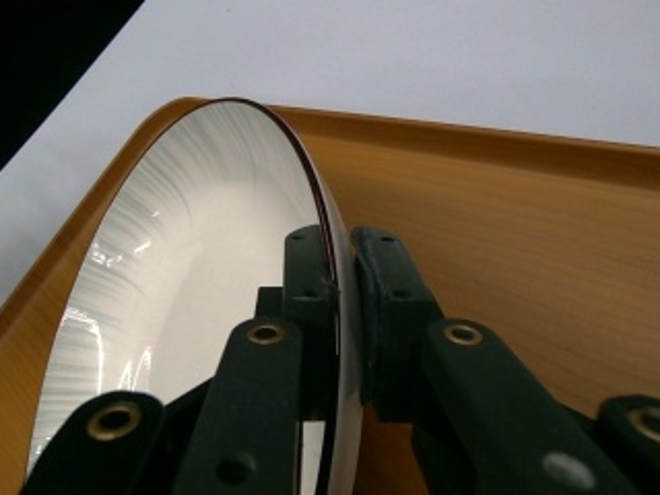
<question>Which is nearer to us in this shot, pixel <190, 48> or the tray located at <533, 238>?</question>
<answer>The tray located at <533, 238>.</answer>
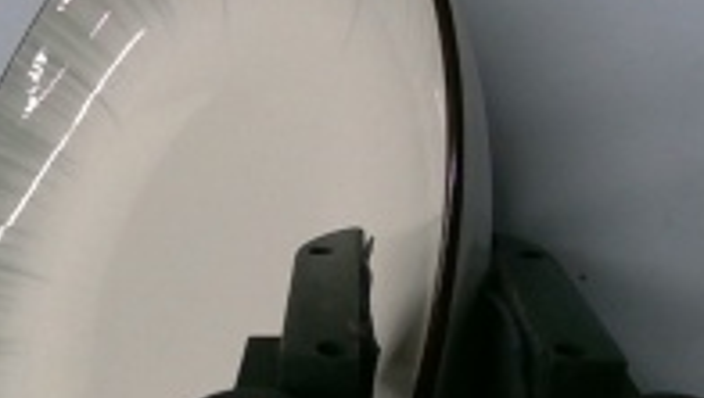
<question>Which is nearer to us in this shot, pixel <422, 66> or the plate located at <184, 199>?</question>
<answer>Pixel <422, 66>.</answer>
